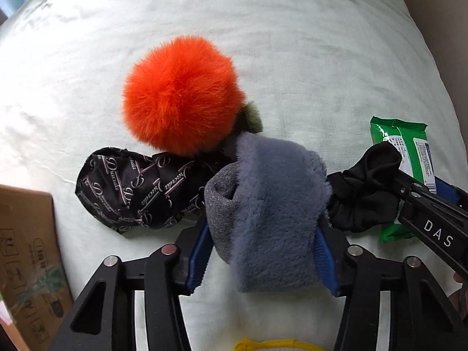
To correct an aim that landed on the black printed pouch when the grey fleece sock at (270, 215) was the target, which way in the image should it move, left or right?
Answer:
Right.
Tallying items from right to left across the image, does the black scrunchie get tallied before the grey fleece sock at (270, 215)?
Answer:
Yes.
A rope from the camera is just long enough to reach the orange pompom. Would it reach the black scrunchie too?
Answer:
No.
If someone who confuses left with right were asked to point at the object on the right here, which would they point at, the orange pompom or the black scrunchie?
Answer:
The orange pompom.
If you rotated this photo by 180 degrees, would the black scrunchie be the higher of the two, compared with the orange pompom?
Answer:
Yes.
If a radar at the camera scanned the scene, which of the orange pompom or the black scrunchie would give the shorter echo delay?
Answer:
The orange pompom.
